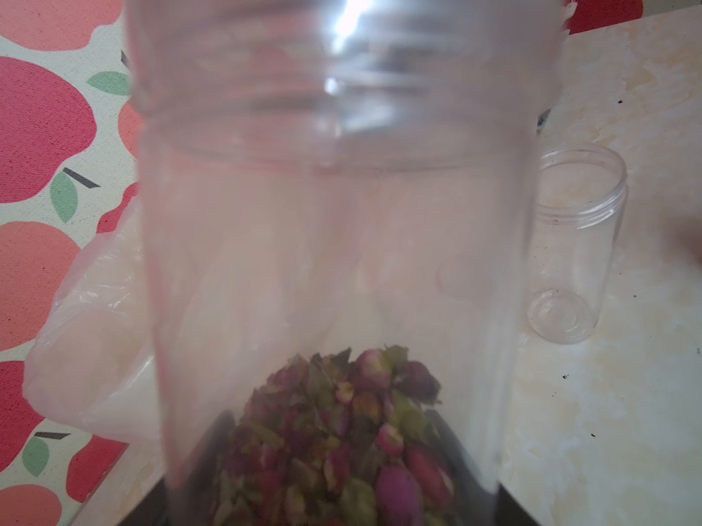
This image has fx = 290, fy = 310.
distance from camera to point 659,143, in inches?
About 14.0 inches
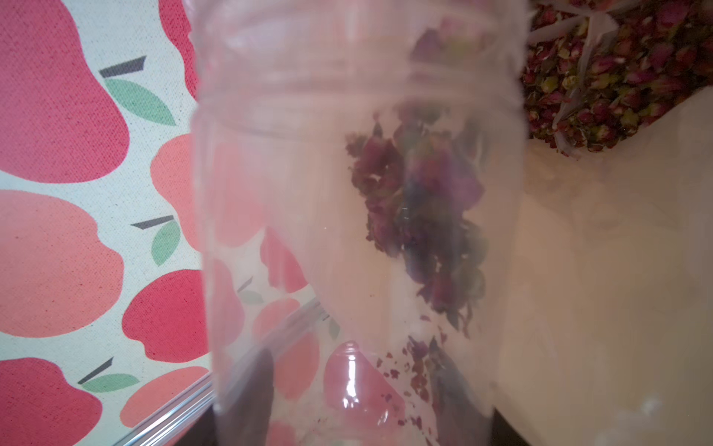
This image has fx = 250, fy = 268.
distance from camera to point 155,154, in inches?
About 12.5 inches
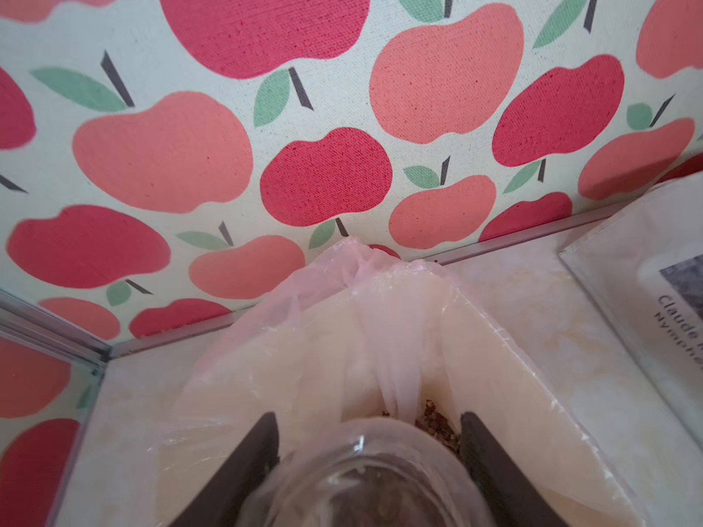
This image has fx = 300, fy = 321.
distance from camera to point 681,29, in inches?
About 13.5 inches
